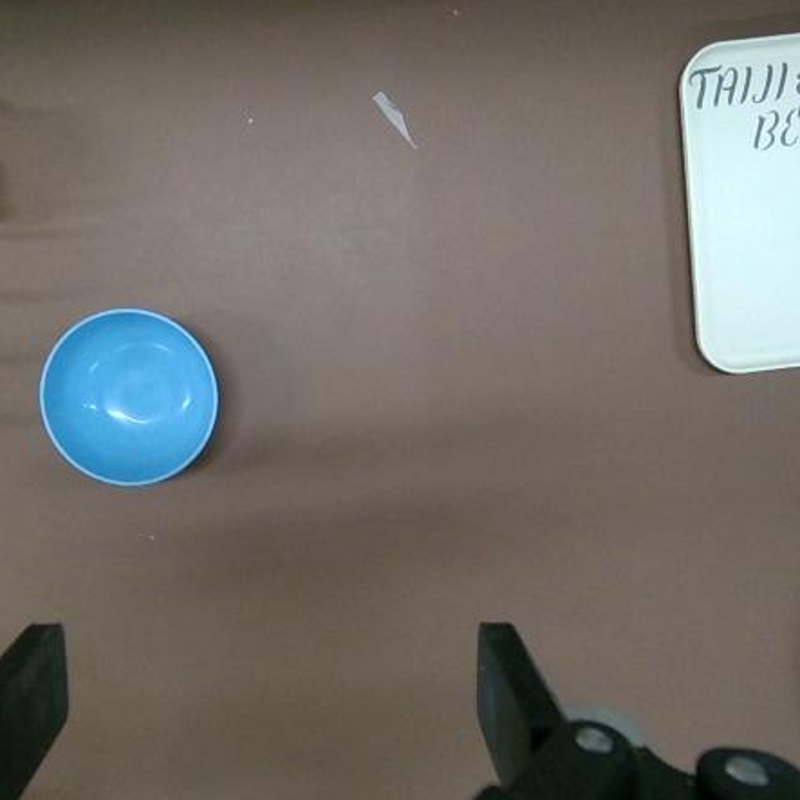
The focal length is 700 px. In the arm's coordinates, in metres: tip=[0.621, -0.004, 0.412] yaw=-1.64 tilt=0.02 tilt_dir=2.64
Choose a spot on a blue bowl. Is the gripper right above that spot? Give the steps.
Blue bowl: pixel (129, 396)
Spot straight below the gripper: (311, 394)
Offset right in the image ~ -0.146 m
Offset up in the image ~ 0.004 m
Image right, in the arm's axes = (cos(yaw), sin(yaw)) = (cos(-1.64), sin(-1.64)) = (-0.069, -0.998)
Image up, in the arm's axes = (-sin(yaw), cos(yaw)) = (0.998, -0.069)
Move = offset right * image right + offset up * image up = -0.146 * (-0.069, -0.998) + 0.004 * (0.998, -0.069) = (0.014, 0.145) m
Goal = tip + move = (0.621, -0.004) + (0.014, 0.145) = (0.635, 0.141) m
Length of the move = sqrt(0.014**2 + 0.145**2) = 0.146 m
Lined up (within 0.02 m)? 0.146 >= 0.02, so no
